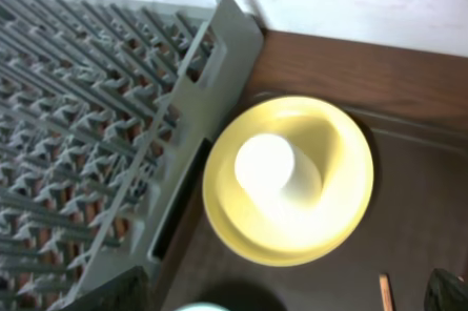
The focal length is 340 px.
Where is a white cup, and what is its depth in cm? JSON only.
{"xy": [279, 179], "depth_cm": 29.1}
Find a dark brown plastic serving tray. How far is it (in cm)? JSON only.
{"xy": [309, 305], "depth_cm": 33.0}
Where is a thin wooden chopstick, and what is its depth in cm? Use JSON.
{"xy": [386, 294], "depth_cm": 31.0}
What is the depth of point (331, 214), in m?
0.347
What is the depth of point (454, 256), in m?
0.308
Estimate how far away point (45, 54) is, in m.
0.497
